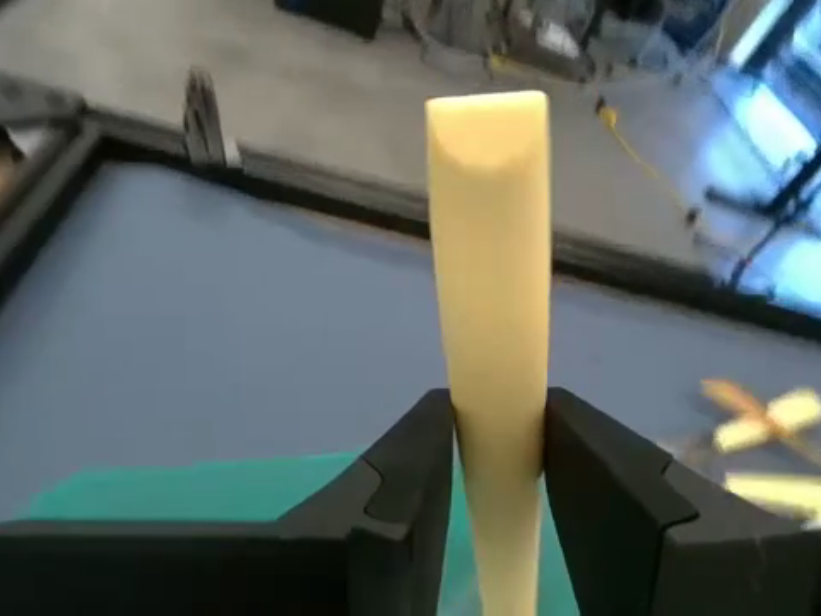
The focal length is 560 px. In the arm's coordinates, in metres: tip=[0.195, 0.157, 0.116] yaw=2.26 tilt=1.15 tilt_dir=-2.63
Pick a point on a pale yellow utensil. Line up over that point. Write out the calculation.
Pale yellow utensil: pixel (488, 272)
Spot straight below the gripper: (494, 411)
Error right in the picture ~ -0.016 m
Error up in the picture ~ 0.001 m
Picture right, in the arm's axes = (cos(yaw), sin(yaw)) = (cos(2.26), sin(2.26)) = (-0.636, 0.772)
Picture up, in the arm's axes = (-sin(yaw), cos(yaw)) = (-0.772, -0.636)
Move = error right * picture right + error up * picture up = -0.016 * (-0.636, 0.772) + 0.001 * (-0.772, -0.636) = (0.009, -0.013) m
New position = tip + move = (0.195, 0.157) + (0.009, -0.013) = (0.204, 0.144) m
Length of the move = sqrt(0.009**2 + (-0.013)**2) = 0.016 m
Already lined up (within 0.02 m)? 0.016 < 0.02, so yes
